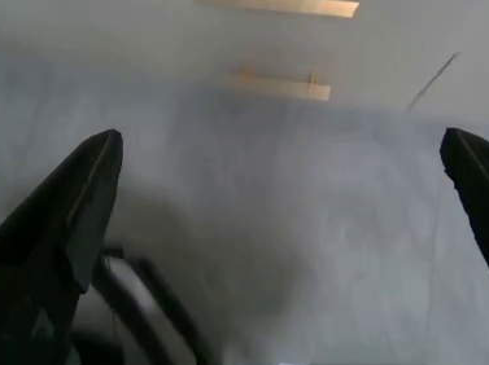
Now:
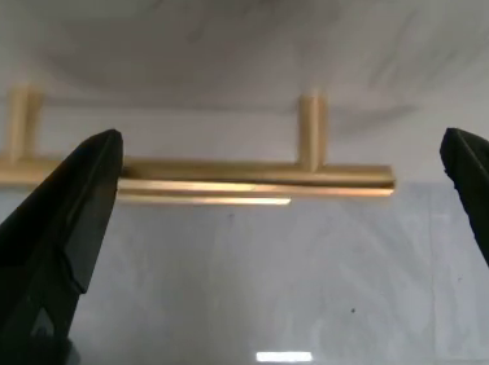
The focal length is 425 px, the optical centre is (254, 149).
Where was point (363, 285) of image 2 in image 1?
[382, 199]
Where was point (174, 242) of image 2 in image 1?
[252, 153]
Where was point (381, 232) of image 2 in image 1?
[400, 164]
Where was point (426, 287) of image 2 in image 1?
[430, 208]
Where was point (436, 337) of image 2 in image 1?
[434, 245]
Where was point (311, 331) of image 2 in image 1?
[340, 227]
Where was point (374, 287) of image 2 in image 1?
[390, 202]
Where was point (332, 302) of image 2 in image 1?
[358, 208]
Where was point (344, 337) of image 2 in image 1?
[364, 234]
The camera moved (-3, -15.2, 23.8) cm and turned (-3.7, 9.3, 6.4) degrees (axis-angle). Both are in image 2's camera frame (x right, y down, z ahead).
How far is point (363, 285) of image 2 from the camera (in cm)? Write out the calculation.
In image 1: (382, 199)
Lens distortion: small
Corrected for the turn = (382, 199) rotated by (3.7, -9.3, -6.4) degrees = (312, 160)
Disparity in y = 160 - 285 = -125 px
Pixels from centre = 160 - 149 = 11 px
Depth = (focal length × move down - pixels from centre × move ahead) / disparity = (425 × (-15.2) - 11 × 23.8) / (-125) = (-6460 - 261.8) / (-125) = -6721.8 / (-125) = 53.8 cm
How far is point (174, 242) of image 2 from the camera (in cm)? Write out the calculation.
In image 1: (252, 153)
Lens distortion: small
Corrected for the turn = (252, 153) rotated by (3.7, -9.3, -6.4) degrees = (181, 129)
Disparity in y = 129 - 242 = -113 px
Pixels from centre = 129 - 149 = -20 px
Depth = (focal length × move down - pixels from centre × move ahead) / disparity = (425 × (-15.2) - (-20) × 23.8) / (-113) = (-6460 - (-476)) / (-113) = -5984 / (-113) = 53.0 cm
